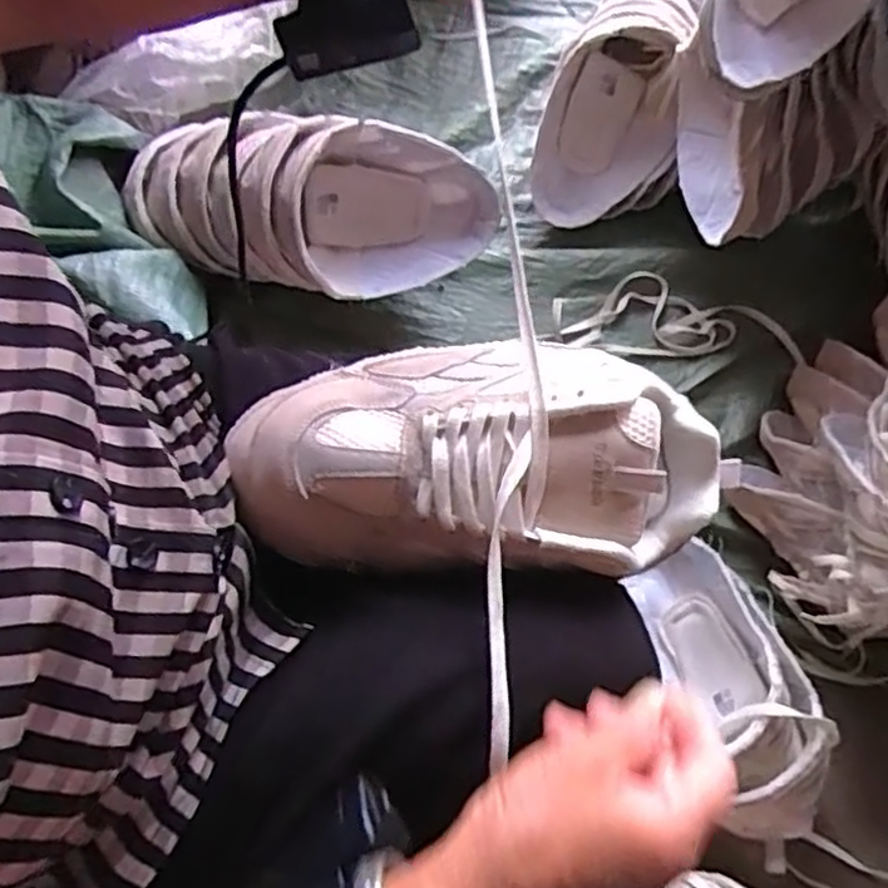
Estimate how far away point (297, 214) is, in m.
0.740
